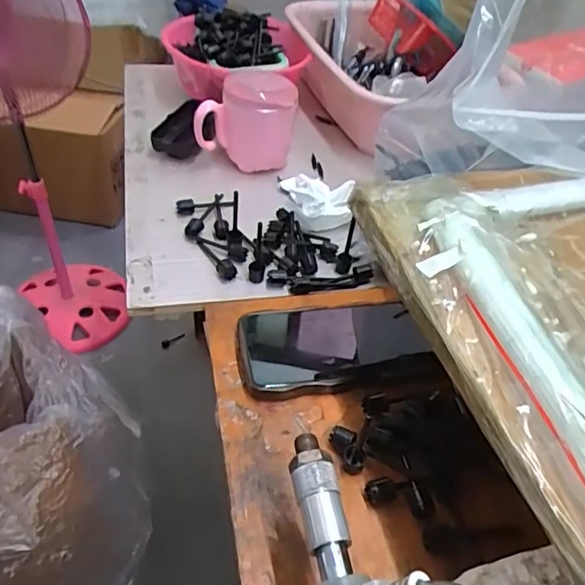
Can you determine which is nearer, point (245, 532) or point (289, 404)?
point (245, 532)

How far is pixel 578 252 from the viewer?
1.096 ft

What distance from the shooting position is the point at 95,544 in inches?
27.90

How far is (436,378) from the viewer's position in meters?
0.413

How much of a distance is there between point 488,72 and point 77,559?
692 mm

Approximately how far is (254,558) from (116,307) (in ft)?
3.750

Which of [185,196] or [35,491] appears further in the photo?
[35,491]

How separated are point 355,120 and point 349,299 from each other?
11.35 inches

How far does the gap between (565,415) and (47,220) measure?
3.937 feet

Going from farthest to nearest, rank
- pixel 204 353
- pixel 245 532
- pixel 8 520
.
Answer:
pixel 204 353 > pixel 8 520 > pixel 245 532

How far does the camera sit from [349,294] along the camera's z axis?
48.6 cm

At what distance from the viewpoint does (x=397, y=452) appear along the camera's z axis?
1.193 feet

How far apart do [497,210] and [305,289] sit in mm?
192

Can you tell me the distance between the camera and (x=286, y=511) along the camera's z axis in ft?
1.116

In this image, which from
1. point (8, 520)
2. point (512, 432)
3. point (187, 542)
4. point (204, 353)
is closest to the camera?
point (512, 432)

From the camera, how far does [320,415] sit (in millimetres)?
397

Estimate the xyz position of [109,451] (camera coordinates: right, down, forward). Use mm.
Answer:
(-241, 210, 713)

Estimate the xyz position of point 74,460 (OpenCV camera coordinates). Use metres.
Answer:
(-0.254, 0.196, 0.630)

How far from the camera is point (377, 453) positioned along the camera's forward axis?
36.3cm

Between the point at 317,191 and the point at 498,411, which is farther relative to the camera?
the point at 317,191

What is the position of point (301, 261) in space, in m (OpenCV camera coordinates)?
(0.008, -0.029, 0.502)

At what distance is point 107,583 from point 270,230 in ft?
1.875

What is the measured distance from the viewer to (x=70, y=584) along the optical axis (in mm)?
661
